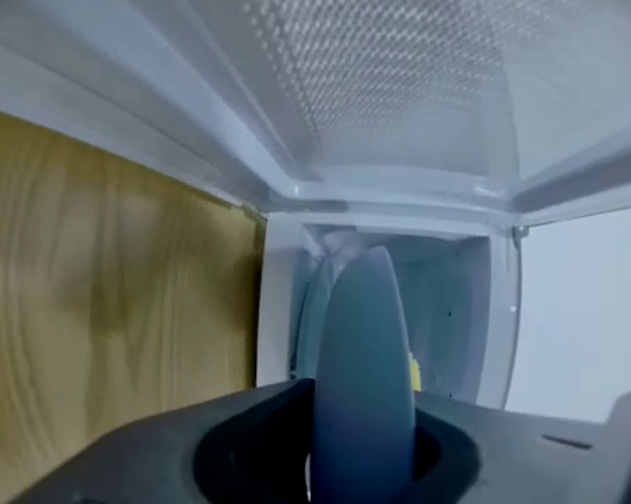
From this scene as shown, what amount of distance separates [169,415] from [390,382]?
89 mm

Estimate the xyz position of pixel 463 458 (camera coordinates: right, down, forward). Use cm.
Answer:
(4.0, 5.8, 3.3)

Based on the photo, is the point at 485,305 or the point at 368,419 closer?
the point at 368,419

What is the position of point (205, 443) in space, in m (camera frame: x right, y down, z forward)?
(-0.037, 0.058, 0.047)

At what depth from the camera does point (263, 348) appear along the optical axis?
191 mm

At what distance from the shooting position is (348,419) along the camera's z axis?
0.212ft

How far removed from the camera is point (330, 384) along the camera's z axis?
78 millimetres

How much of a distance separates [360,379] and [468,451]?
47mm

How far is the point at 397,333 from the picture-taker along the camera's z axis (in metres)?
0.081

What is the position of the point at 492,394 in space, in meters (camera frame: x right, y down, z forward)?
(0.165, 0.131, 0.128)

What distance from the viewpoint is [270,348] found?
0.622 ft

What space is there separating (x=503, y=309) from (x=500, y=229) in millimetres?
79

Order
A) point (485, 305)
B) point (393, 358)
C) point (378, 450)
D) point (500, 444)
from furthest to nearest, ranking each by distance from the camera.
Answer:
point (485, 305), point (393, 358), point (378, 450), point (500, 444)

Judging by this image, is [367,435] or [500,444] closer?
[500,444]

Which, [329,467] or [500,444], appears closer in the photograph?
[500,444]

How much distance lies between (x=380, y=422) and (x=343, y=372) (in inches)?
0.99

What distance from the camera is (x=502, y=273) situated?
0.151 m

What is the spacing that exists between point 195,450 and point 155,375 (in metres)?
0.090

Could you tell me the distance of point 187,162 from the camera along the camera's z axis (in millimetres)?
134

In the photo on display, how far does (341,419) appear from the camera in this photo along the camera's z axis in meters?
0.066

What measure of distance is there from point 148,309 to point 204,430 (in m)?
0.088

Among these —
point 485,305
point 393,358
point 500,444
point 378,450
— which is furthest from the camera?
point 485,305

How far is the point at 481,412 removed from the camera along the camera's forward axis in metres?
0.050
